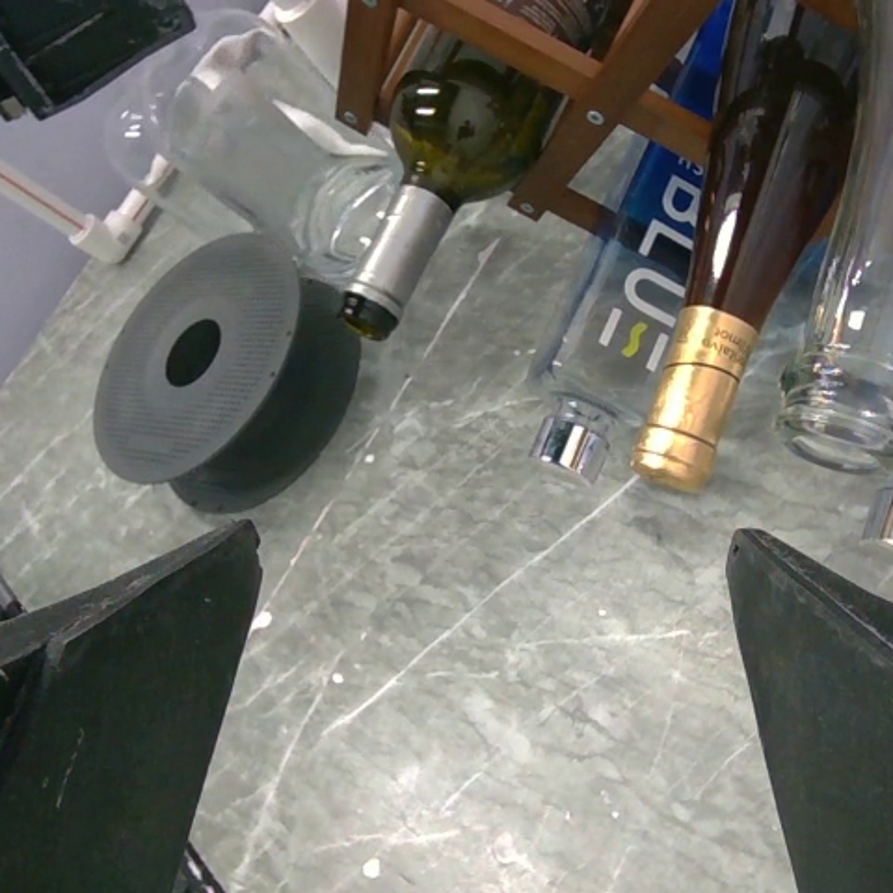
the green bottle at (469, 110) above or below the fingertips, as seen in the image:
above
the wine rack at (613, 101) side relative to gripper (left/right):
right
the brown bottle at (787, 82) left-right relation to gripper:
right
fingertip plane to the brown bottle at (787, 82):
21.0 centimetres
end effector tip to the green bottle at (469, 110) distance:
27.4 centimetres
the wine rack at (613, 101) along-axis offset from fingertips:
23.5 centimetres
